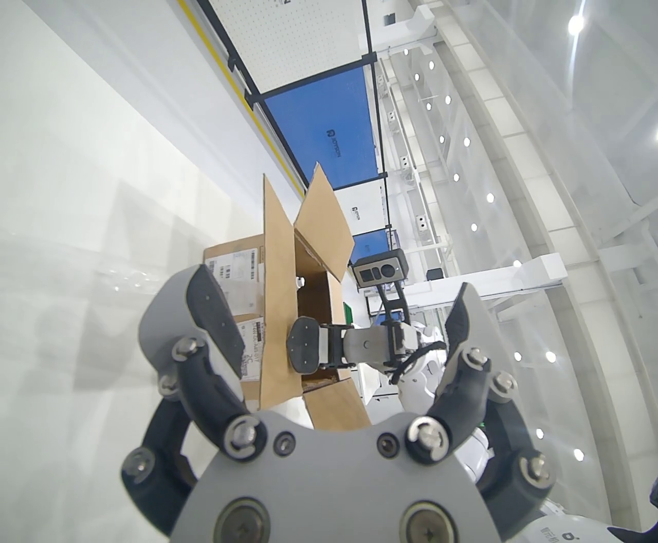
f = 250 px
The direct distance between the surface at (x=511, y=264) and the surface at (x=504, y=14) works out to 16.0 feet.
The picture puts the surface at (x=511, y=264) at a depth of 17.0 feet.
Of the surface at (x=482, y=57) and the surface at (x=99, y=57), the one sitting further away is the surface at (x=482, y=57).
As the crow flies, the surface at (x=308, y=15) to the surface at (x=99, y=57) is 4.9 feet.
